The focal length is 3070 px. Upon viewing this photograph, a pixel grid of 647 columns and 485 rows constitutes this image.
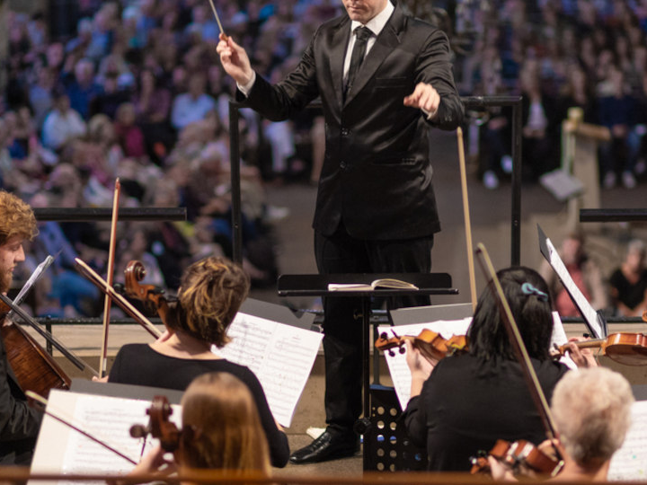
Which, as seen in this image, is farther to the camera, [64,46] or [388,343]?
[64,46]

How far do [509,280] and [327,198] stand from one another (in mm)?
2084

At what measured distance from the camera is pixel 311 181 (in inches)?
1239

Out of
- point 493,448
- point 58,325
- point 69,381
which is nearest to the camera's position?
point 493,448

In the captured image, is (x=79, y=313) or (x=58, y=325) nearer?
(x=58, y=325)

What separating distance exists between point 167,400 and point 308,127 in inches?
987

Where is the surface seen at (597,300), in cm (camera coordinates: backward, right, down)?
(-2041, 182, 39)

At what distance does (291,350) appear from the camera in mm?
8000

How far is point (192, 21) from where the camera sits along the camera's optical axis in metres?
37.3

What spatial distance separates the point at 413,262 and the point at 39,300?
10.3 meters

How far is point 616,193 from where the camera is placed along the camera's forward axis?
3199 cm

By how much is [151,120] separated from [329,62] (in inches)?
792

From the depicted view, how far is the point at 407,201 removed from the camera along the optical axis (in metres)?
9.26

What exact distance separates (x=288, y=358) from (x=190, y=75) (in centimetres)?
2268

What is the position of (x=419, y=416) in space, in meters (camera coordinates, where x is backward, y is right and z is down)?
(-7.34, 0.23, 0.42)

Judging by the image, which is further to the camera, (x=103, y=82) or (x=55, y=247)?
(x=103, y=82)

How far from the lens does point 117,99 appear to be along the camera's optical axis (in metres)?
30.7

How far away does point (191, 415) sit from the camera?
5979 mm

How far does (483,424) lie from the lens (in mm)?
7096

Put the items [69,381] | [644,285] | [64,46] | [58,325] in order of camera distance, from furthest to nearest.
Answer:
[64,46], [644,285], [58,325], [69,381]

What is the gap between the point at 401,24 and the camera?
933 cm

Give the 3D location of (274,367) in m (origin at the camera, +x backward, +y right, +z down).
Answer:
(-7.99, -0.13, 0.33)

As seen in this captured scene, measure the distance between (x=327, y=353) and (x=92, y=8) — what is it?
3656 centimetres
